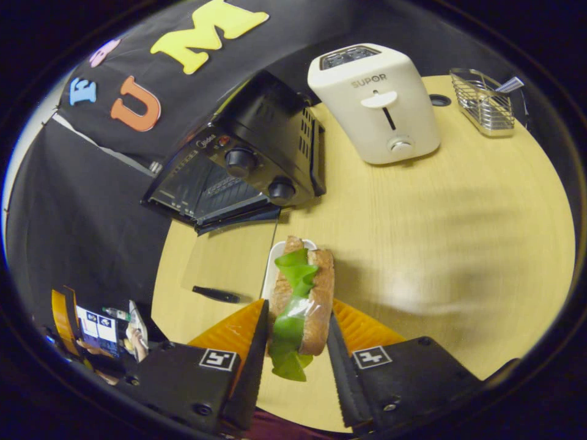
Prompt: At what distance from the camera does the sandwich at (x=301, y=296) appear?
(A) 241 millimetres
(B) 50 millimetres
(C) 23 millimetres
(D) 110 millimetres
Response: D

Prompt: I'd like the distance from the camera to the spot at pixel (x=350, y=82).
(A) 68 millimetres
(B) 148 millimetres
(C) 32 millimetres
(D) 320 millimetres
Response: B

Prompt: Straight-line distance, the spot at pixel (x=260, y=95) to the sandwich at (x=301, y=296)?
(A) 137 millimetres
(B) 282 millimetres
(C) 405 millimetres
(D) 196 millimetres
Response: B

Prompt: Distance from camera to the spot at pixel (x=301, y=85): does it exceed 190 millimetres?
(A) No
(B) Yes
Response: B

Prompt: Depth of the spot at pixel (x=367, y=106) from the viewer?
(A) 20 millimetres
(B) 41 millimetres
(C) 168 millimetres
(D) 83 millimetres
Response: C

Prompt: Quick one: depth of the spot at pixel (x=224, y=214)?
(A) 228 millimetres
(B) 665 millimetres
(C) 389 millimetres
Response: C

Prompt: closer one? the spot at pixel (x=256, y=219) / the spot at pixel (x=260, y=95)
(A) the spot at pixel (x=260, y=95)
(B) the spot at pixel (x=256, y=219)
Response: A

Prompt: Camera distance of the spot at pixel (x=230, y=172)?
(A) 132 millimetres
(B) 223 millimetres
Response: B

